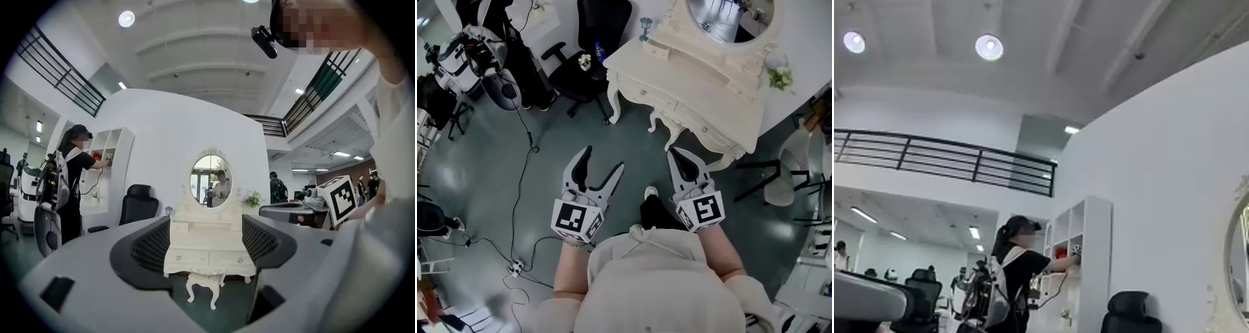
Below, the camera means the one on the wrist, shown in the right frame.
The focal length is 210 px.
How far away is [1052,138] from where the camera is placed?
5.50 meters

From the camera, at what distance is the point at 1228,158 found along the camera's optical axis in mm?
767

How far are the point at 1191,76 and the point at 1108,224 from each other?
1.23 m

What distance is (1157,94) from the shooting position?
1.55 metres

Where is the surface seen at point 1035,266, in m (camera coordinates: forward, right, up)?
(1.297, -0.044, -0.660)

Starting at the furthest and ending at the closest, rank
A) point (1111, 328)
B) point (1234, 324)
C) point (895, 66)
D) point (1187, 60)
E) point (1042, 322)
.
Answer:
point (895, 66)
point (1187, 60)
point (1042, 322)
point (1111, 328)
point (1234, 324)

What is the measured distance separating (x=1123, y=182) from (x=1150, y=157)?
343mm

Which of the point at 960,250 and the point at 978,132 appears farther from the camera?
the point at 960,250

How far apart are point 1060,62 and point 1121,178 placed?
3961 millimetres

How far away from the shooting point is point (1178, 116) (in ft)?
4.00

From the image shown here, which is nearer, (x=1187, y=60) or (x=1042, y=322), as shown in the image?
(x=1042, y=322)

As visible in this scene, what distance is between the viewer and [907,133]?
441.6cm

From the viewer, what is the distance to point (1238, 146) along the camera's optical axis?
73.2cm

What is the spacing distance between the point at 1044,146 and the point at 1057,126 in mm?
836

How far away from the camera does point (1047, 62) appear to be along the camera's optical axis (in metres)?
4.83

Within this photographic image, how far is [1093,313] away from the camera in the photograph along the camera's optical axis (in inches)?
47.85

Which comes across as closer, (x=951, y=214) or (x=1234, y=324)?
(x=1234, y=324)

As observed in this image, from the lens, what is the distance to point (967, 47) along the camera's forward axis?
182.05 inches

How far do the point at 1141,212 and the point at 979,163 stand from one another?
11.804 feet

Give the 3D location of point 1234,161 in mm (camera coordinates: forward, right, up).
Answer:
(732, 817, 81)

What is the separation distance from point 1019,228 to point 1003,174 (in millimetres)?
2964

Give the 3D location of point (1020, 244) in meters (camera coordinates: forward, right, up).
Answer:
(1.450, -0.159, -0.552)

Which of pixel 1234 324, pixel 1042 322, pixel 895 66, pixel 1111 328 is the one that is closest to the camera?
pixel 1234 324
